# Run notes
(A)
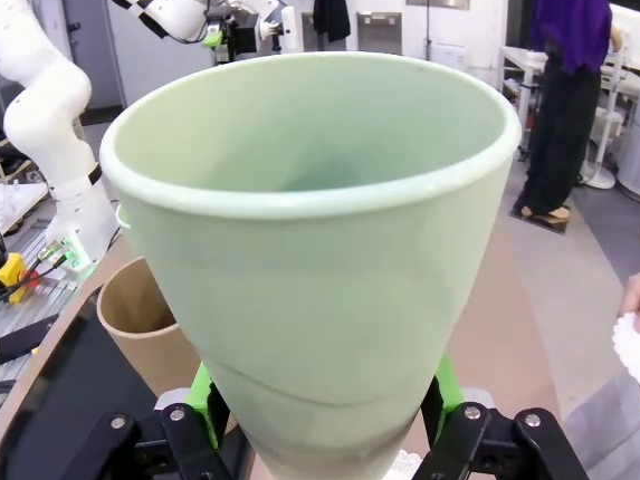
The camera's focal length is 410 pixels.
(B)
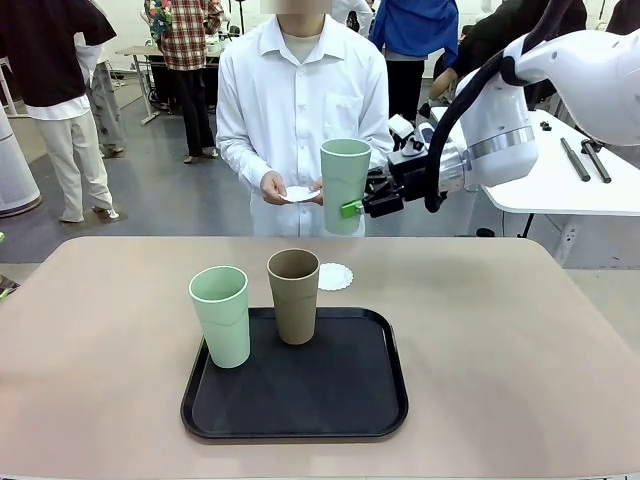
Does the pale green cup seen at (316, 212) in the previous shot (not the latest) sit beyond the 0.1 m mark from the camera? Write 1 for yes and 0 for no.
0
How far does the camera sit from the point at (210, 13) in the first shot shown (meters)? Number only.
0.53
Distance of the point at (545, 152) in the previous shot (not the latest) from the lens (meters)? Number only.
1.93
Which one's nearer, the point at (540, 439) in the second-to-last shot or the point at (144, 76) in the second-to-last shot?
point at (540, 439) in the second-to-last shot
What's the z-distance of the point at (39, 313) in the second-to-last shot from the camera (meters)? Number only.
0.65
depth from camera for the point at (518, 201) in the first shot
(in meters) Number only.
2.13
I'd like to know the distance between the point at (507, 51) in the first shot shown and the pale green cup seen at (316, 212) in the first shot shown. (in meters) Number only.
3.24
